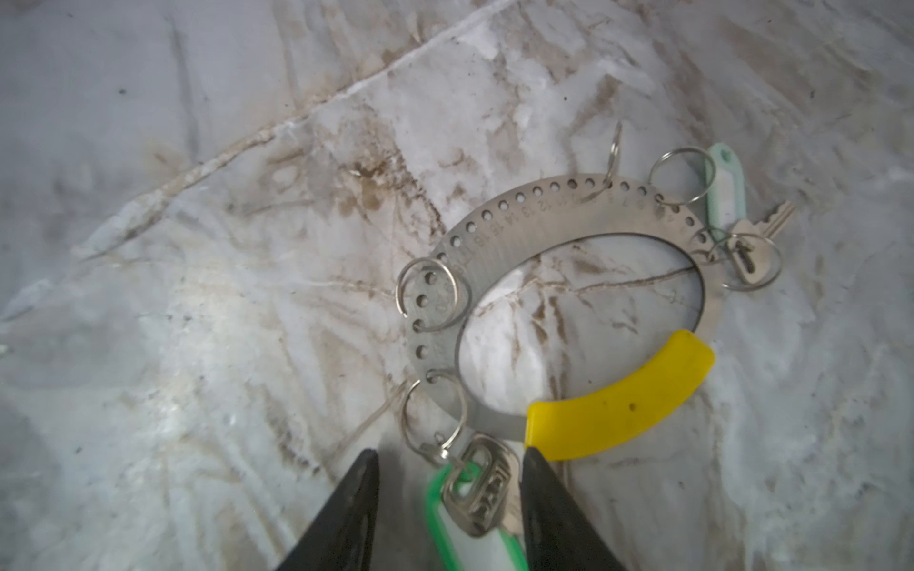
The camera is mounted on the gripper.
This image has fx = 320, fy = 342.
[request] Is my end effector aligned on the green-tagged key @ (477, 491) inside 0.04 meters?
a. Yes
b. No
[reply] a
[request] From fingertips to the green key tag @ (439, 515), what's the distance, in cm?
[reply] 1.7 centimeters.
